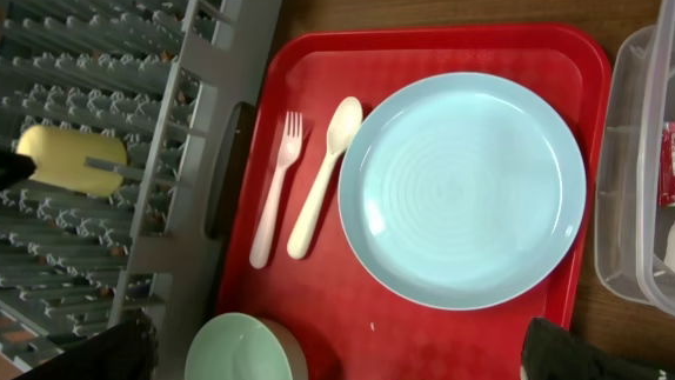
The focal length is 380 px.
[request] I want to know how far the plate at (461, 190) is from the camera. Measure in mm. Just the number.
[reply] 301
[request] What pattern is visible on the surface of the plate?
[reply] The plate has a pattern of fine concentric rings at its centre.
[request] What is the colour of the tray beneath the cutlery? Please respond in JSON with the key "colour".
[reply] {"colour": "red"}
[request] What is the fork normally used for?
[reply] Picking up and eating food.
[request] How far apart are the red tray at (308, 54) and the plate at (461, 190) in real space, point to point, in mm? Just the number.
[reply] 212
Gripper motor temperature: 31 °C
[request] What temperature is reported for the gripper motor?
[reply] The gripper motor temperature is reported as 31 °C.
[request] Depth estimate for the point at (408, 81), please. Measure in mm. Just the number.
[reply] 342
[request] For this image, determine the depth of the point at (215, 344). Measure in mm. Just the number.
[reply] 352
